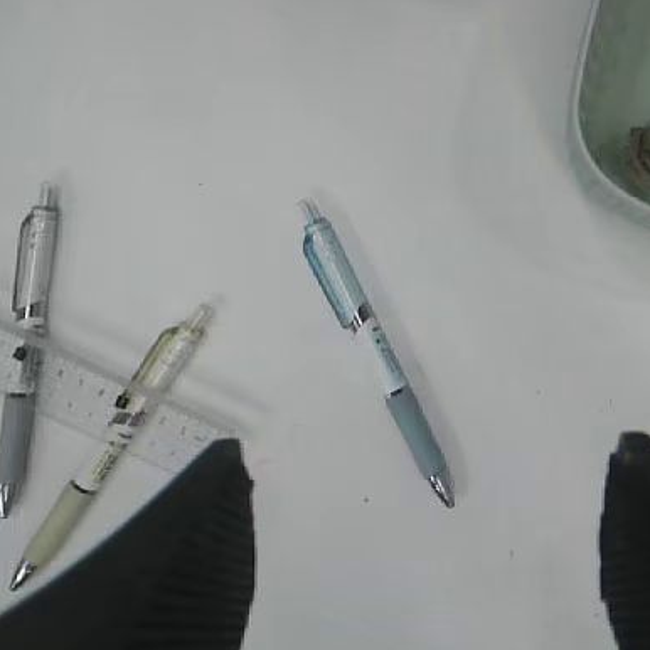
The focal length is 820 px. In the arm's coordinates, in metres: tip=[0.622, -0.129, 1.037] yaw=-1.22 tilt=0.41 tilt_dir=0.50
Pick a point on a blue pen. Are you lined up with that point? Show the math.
Blue pen: at (378, 352)
Spot straight below the gripper: (448, 331)
Gap right in the picture: about -0.031 m
Gap up in the picture: about -0.009 m
Picture right, in the arm's axes = (cos(yaw), sin(yaw)) = (cos(-1.22), sin(-1.22)) = (0.344, -0.939)
Picture up, in the arm's axes = (-sin(yaw), cos(yaw)) = (0.939, 0.344)
Move = gap right * picture right + gap up * picture up = -0.031 * (0.344, -0.939) + (-0.009) * (0.939, 0.344) = (-0.019, 0.026) m
Target = tip + move = (0.622, -0.129) + (-0.019, 0.026) = (0.603, -0.103) m
Length of the move = sqrt((-0.019)^2 + 0.026^2) = 0.032 m
Lined up (within 0.02 m)? 0.032 >= 0.02, so no
